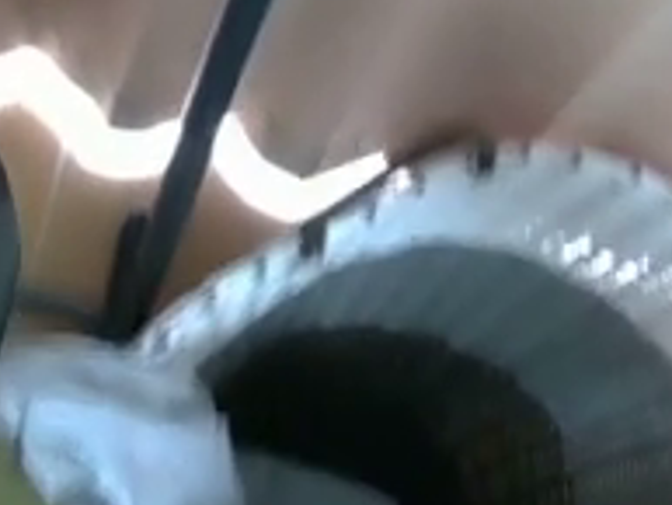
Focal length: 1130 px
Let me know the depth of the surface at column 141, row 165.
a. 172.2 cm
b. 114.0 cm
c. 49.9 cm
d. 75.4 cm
b

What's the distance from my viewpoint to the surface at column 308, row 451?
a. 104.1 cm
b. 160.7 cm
a

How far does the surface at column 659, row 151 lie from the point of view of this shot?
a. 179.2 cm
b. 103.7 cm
b

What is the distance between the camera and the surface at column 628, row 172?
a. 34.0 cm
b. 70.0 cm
b

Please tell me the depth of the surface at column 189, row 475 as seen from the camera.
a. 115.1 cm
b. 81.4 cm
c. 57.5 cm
c

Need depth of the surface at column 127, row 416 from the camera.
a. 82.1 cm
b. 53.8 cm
b

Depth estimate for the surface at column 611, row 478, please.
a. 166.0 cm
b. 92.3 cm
b

